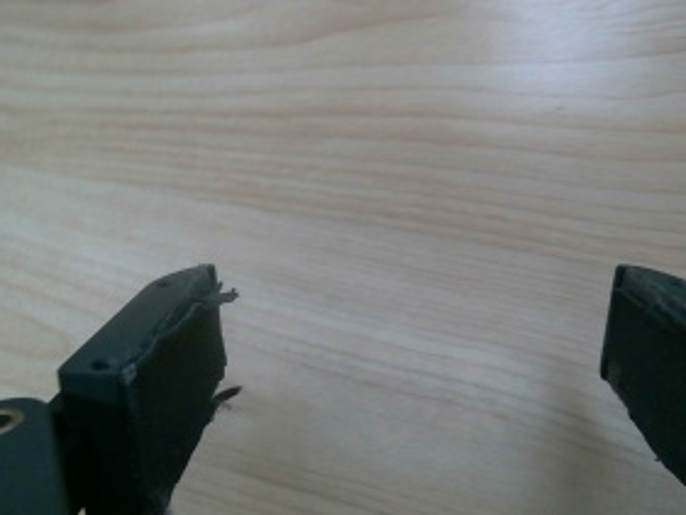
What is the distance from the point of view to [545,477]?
0.331 feet

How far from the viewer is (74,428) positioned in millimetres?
66

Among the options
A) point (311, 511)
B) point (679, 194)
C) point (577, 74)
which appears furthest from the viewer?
point (577, 74)

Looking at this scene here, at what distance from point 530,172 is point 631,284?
0.06 m

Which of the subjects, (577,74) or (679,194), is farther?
(577,74)

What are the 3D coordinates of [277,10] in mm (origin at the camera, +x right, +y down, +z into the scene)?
(-22, -83, 181)

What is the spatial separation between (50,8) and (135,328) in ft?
0.57

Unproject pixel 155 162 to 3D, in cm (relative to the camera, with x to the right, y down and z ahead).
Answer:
(-5.3, -2.7, 15.4)

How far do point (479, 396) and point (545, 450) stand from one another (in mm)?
16

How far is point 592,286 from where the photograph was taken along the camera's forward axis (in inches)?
4.69

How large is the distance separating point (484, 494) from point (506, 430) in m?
0.01

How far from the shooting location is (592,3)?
166 mm

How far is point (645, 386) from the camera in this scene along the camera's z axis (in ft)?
0.26

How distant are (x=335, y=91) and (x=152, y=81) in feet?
0.19

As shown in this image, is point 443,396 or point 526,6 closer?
point 443,396

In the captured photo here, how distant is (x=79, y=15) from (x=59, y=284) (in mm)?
108

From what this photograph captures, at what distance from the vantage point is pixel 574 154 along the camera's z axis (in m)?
0.14

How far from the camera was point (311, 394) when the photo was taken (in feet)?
0.38

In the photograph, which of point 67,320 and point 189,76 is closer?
point 67,320

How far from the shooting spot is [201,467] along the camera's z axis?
0.361 feet

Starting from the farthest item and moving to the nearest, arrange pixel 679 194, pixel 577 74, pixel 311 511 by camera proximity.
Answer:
pixel 577 74
pixel 679 194
pixel 311 511

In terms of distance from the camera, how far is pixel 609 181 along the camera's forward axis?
133 mm

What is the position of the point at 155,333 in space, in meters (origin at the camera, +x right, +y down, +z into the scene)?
(-0.026, 0.010, 0.074)
